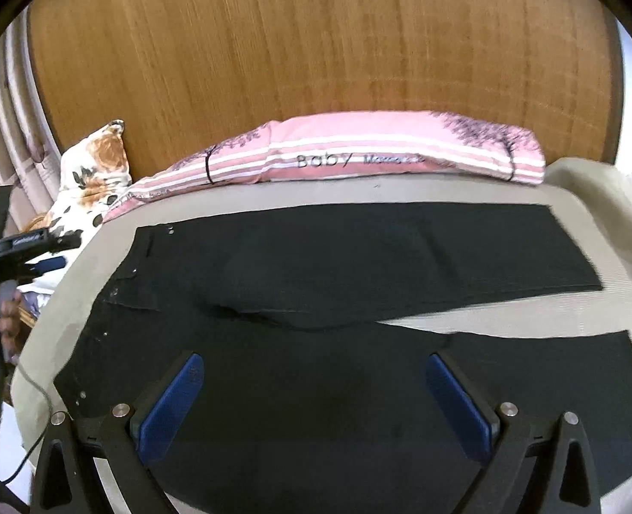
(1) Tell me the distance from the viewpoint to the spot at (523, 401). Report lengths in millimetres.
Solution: The spot at (523, 401) sits about 149 millimetres away.
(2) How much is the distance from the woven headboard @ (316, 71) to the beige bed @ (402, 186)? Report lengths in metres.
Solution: About 0.33 metres apart.
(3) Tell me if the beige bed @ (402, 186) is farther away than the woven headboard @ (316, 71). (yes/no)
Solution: No.
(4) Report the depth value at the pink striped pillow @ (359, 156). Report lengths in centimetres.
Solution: The depth is 42 centimetres.
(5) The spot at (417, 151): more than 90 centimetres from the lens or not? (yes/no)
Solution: No.
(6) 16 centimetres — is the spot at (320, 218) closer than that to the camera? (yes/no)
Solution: No.
